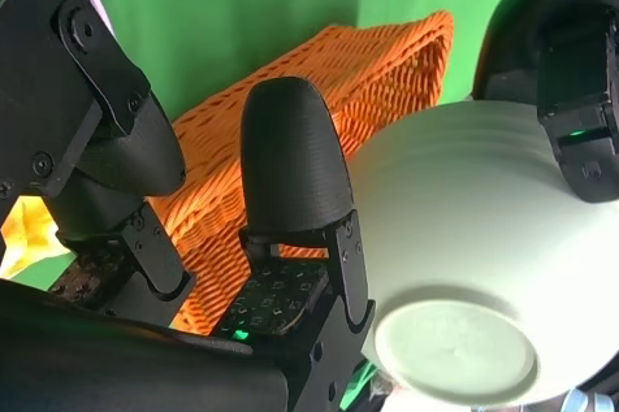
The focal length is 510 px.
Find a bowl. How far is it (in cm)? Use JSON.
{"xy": [496, 268], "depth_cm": 25.3}
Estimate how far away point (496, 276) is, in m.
0.25
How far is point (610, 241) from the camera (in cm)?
25.0
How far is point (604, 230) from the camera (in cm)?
24.9
